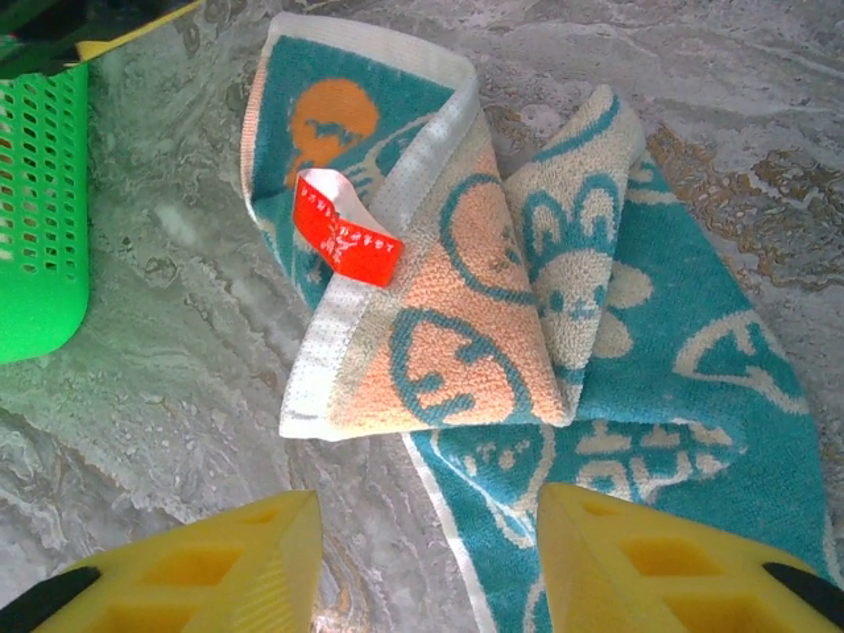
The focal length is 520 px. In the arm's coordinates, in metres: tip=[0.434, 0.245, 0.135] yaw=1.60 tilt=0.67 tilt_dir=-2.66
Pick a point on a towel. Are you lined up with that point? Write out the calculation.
Towel: at (587, 284)
Where the gripper would land if it went straight down: (520, 451)
Error right in the image ≈ 0.028 m
Error up in the image ≈ 0.058 m
Image right, in the arm's axes = (cos(yaw), sin(yaw)) = (cos(1.60), sin(1.60)) = (-0.029, 1.000)
Image up, in the arm's axes = (-sin(yaw), cos(yaw)) = (-1.000, -0.029)
Move = error right × image right + error up × image up = 0.028 × (-0.029, 1.000) + 0.058 × (-1.000, -0.029) = (-0.059, 0.026) m
Goal = tip + move = (0.434, 0.245) + (-0.059, 0.026) = (0.375, 0.271) m
Length of the move = √((-0.059)² + 0.026²) = 0.064 m
Lined up (within 0.02 m)? 0.064 ≥ 0.02, so no
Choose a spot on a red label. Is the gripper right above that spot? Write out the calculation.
Red label: at (361, 253)
Where the gripper would land if it went straight down: (520, 451)
Error right in the image ≈ -0.036 m
Error up in the image ≈ 0.063 m
Image right, in the arm's axes = (cos(yaw), sin(yaw)) = (cos(1.60), sin(1.60)) = (-0.029, 1.000)
Image up, in the arm's axes = (-sin(yaw), cos(yaw)) = (-1.000, -0.029)
Move = error right × image right + error up × image up = -0.036 × (-0.029, 1.000) + 0.063 × (-1.000, -0.029) = (-0.062, -0.038) m
Goal = tip + move = (0.434, 0.245) + (-0.062, -0.038) = (0.372, 0.207) m
Length of the move = √((-0.062)² + (-0.038)²) = 0.073 m
Lined up (within 0.02 m)? 0.073 ≥ 0.02, so no
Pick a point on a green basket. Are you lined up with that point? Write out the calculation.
Green basket: at (42, 108)
Where the gripper would land if it went straight down: (520, 451)
Error right in the image ≈ -0.219 m
Error up in the image ≈ 0.162 m
Image right, in the arm's axes = (cos(yaw), sin(yaw)) = (cos(1.60), sin(1.60)) = (-0.029, 1.000)
Image up, in the arm's axes = (-sin(yaw), cos(yaw)) = (-1.000, -0.029)
Move = error right × image right + error up × image up = -0.219 × (-0.029, 1.000) + 0.162 × (-1.000, -0.029) = (-0.156, -0.224) m
Goal = tip + move = (0.434, 0.245) + (-0.156, -0.224) = (0.278, 0.021) m
Length of the move = √((-0.156)² + (-0.224)²) = 0.273 m
Lined up (within 0.02 m)? 0.273 ≥ 0.02, so no
